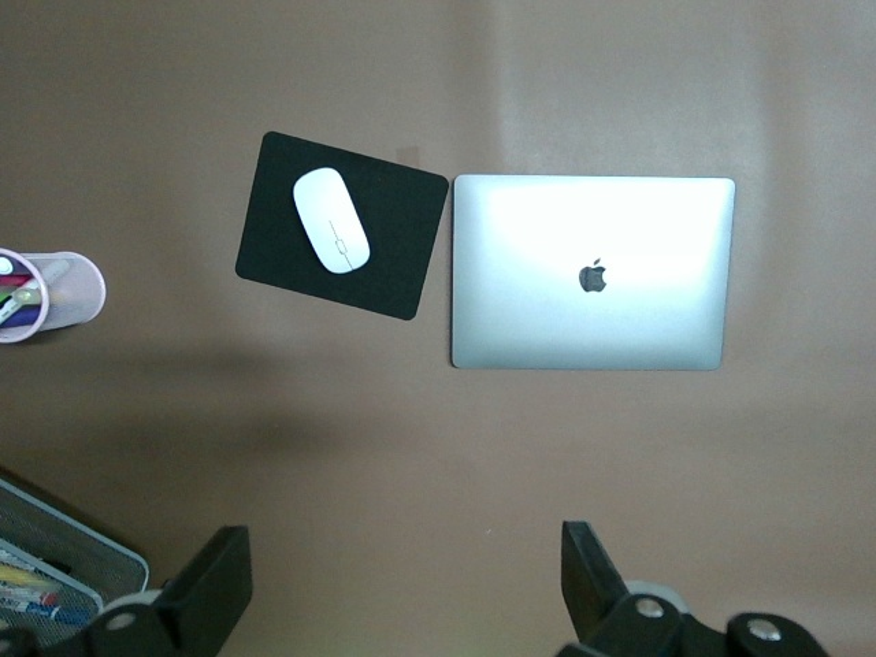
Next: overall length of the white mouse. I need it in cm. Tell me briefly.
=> Estimated 11.4 centimeters.
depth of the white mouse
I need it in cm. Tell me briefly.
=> Somewhere near 56.4 centimeters.
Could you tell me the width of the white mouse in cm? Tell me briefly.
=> Something like 5.5 centimeters.
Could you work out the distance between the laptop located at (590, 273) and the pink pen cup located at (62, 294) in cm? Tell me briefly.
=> I'd say 56.1 centimeters.
